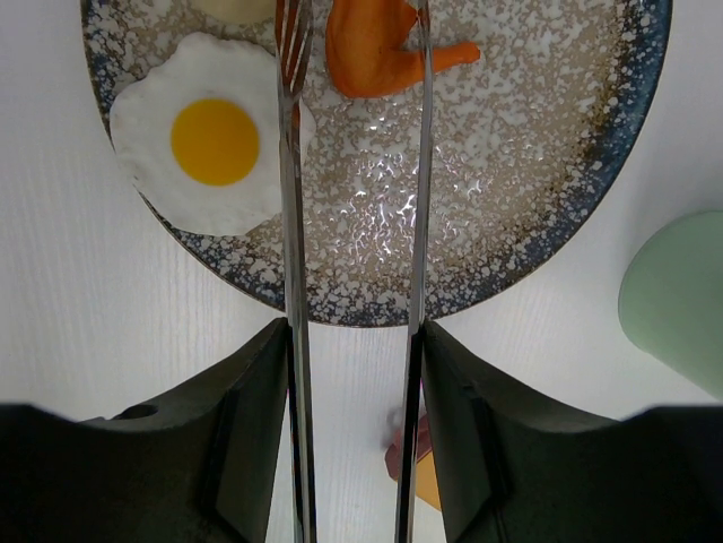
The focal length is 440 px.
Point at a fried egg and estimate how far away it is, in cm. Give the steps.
Pixel: (194, 129)
Opposite edges: (191, 34), (197, 233)
Size in pixels = sqrt((197 - 191)^2 + (233 - 34)^2) = 199 px
True size: about 9.0 cm
Depth = focal length * true size / size in pixels = 440 * 9.0 / 199 = 19.9 cm
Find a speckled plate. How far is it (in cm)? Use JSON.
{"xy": [538, 123], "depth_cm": 23.4}
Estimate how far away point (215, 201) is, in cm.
21.5
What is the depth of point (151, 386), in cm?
26.5
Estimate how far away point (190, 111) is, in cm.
19.8
